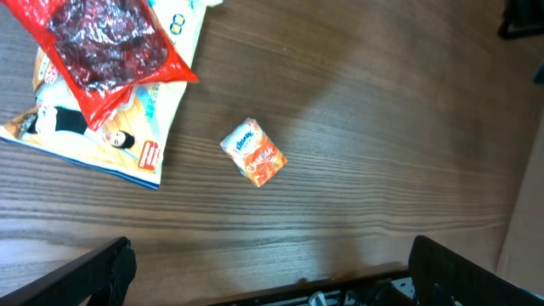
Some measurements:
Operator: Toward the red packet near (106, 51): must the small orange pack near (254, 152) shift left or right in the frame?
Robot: left
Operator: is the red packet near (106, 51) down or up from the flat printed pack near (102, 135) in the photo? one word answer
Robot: up
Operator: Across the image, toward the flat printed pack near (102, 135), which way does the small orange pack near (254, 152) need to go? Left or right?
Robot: left
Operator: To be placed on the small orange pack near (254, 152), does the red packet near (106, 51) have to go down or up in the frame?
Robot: down
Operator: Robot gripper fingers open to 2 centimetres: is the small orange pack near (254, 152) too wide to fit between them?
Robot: yep
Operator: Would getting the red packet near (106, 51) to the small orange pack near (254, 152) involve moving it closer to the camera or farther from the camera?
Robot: farther
